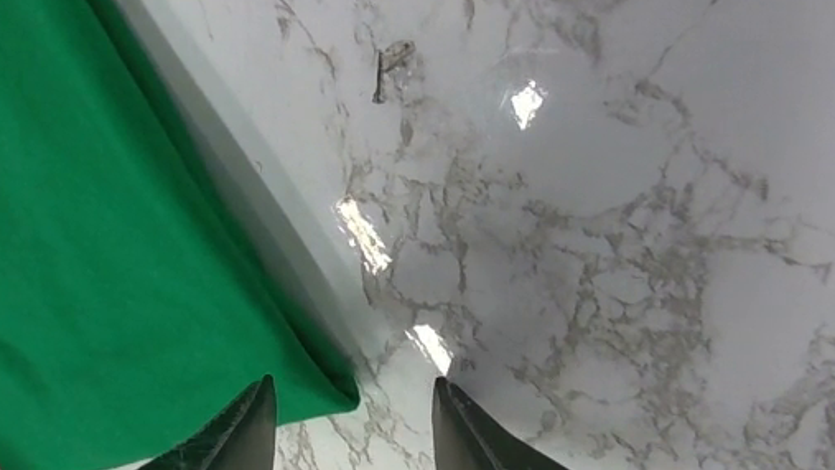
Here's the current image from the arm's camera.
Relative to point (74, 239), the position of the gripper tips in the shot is lower.
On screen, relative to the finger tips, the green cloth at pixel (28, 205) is higher.
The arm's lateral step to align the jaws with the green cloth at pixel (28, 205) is 9.2 centimetres to the left.
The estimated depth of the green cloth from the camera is 18.2 centimetres.
